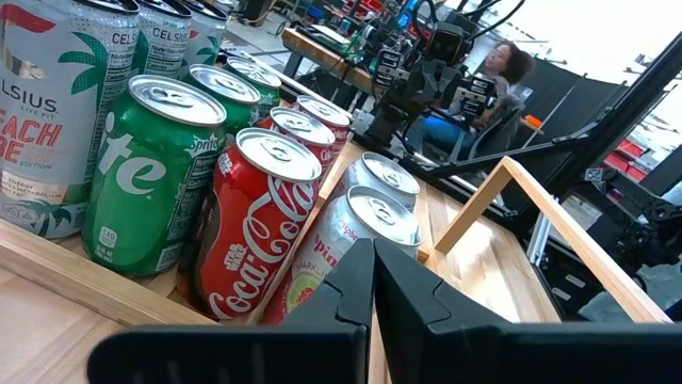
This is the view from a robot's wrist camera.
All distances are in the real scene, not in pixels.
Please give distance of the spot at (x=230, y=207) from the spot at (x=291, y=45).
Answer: The direct distance between the spot at (x=230, y=207) and the spot at (x=291, y=45) works out to 1.71 metres.
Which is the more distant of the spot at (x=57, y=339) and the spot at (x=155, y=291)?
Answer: Looking at the spot at (x=57, y=339) and the spot at (x=155, y=291), the one further back is the spot at (x=155, y=291).
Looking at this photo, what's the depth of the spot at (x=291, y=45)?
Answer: The estimated depth of the spot at (x=291, y=45) from the camera is 1.72 metres.
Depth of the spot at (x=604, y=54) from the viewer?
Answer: The estimated depth of the spot at (x=604, y=54) from the camera is 4.10 metres.
